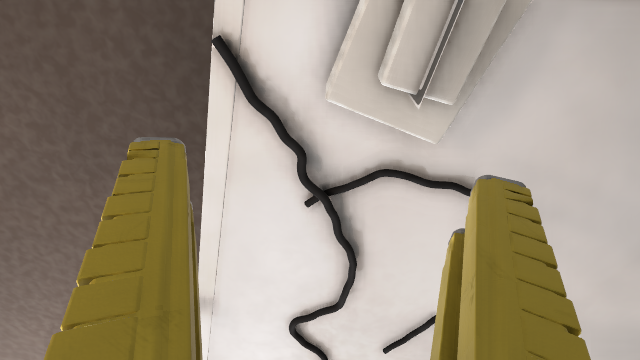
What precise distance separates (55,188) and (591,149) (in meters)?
1.760

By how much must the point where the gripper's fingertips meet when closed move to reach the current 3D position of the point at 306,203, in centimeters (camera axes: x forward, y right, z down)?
(28.9, -2.2, 2.4)

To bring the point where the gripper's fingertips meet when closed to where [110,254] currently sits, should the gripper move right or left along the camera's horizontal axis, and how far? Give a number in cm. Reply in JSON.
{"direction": "left", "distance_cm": 5.3}

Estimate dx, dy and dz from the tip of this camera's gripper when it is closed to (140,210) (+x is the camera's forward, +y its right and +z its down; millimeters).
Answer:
(-57, -54, 1)

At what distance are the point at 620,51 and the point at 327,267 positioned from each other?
1.463 feet

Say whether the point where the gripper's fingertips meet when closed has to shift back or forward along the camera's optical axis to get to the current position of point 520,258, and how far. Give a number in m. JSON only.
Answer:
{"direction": "back", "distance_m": 0.056}

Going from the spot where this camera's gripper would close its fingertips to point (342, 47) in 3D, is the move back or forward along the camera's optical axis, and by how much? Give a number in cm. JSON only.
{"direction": "forward", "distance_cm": 17.1}

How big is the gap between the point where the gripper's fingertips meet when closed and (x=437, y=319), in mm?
66

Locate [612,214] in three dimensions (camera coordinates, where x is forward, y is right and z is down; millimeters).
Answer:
(437, 404, 48)

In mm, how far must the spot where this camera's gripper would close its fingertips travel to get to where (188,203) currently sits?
64

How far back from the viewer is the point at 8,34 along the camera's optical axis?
3.423 ft

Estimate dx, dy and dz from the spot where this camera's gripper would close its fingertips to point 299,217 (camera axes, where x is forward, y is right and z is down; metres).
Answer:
(0.313, -0.033, 0.047)

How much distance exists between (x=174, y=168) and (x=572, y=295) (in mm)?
653

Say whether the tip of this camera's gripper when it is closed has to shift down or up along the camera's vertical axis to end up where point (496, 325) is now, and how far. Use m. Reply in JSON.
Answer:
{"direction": "down", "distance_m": 0.025}

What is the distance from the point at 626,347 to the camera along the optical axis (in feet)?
1.936

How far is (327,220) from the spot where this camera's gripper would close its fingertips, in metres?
0.318

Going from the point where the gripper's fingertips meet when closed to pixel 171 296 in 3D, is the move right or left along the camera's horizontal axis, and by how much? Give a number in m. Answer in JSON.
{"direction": "left", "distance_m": 0.036}

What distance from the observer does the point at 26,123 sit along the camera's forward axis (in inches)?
47.49

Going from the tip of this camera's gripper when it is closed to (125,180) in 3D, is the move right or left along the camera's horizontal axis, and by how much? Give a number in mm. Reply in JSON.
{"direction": "left", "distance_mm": 65}

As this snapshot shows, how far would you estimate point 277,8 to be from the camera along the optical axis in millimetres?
322
